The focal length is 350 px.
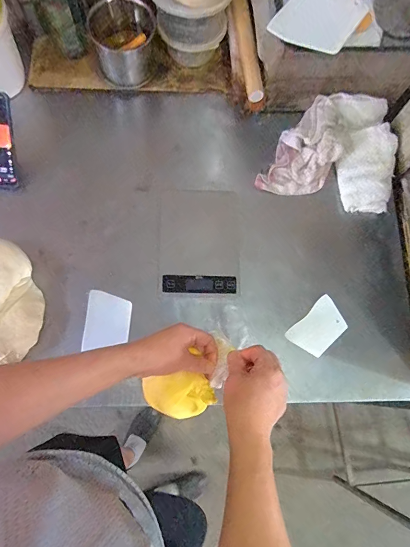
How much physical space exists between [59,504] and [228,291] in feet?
1.499

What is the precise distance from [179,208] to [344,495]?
1.290 metres

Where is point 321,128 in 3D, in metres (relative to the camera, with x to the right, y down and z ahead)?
(0.239, -0.291, 0.762)

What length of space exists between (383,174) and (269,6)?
0.393 metres

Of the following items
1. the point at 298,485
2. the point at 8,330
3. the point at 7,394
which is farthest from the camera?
the point at 298,485

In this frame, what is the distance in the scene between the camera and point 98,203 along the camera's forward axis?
0.755 meters

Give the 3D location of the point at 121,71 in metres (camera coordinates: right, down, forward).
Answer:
(-0.186, -0.437, 0.820)

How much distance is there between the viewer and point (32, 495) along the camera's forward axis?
31.1 cm

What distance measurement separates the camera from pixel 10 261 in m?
0.633

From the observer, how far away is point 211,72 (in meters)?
0.852

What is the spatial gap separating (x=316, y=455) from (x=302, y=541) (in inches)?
12.92

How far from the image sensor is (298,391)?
2.130 feet

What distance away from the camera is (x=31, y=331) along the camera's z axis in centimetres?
60.8

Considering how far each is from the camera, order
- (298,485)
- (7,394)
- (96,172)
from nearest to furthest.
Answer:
(7,394) < (96,172) < (298,485)

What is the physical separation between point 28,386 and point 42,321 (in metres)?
0.265

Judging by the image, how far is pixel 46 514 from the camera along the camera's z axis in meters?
0.291

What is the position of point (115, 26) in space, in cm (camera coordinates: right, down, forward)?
(-19.4, -52.1, 80.7)

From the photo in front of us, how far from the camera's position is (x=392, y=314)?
0.728 metres

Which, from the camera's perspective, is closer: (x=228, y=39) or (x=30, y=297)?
(x=30, y=297)

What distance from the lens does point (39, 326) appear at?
621 mm

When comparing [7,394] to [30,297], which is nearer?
[7,394]

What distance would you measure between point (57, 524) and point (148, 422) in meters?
1.134

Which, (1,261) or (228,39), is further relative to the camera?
(228,39)
